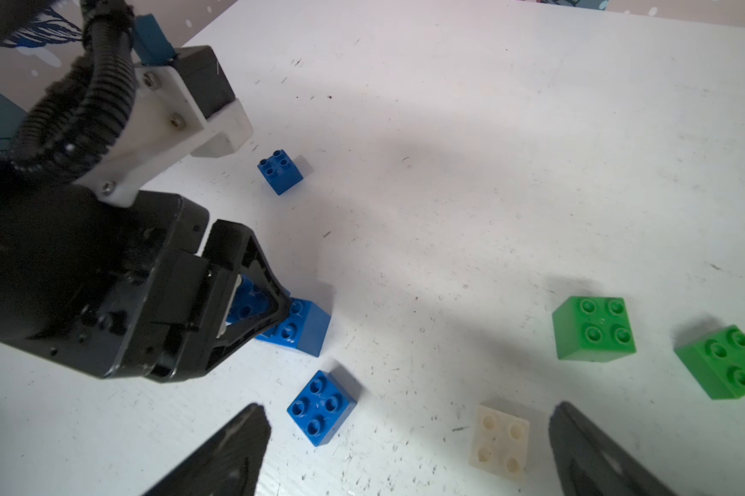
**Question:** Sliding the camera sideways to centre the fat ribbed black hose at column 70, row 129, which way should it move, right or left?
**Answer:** left

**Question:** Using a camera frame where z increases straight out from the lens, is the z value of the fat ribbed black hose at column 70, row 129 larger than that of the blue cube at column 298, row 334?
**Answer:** no

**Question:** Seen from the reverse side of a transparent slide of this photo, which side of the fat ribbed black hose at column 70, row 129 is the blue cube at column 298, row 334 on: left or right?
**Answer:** left

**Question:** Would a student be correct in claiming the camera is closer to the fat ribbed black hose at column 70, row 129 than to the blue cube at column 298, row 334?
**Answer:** yes

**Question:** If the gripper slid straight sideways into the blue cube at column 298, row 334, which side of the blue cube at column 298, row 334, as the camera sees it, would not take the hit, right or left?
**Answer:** left

